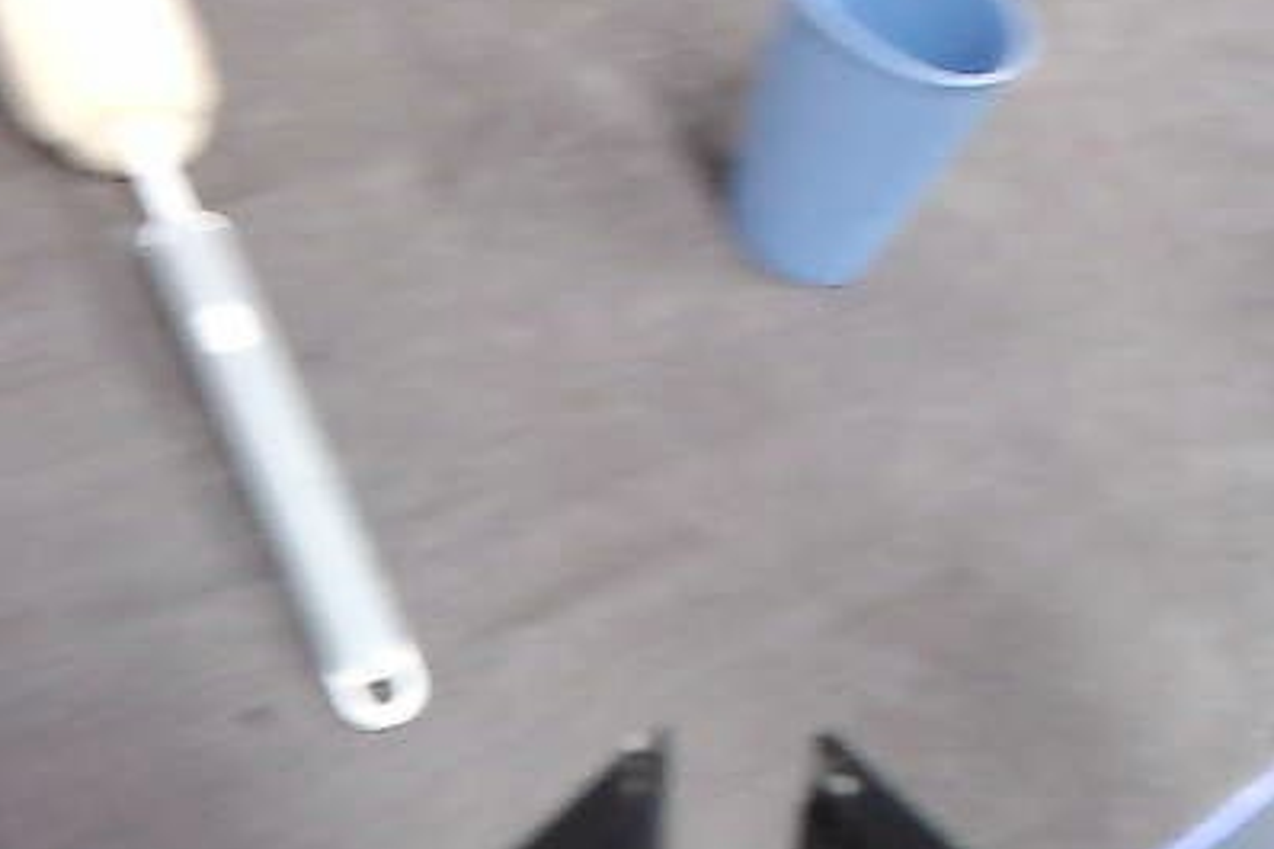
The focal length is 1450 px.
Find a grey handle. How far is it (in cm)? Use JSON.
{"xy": [376, 680], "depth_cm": 37.0}
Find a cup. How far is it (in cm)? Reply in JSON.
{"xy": [859, 123], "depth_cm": 45.6}
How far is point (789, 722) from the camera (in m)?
0.411
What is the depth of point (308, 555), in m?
0.374
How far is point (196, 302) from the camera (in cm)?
40.6
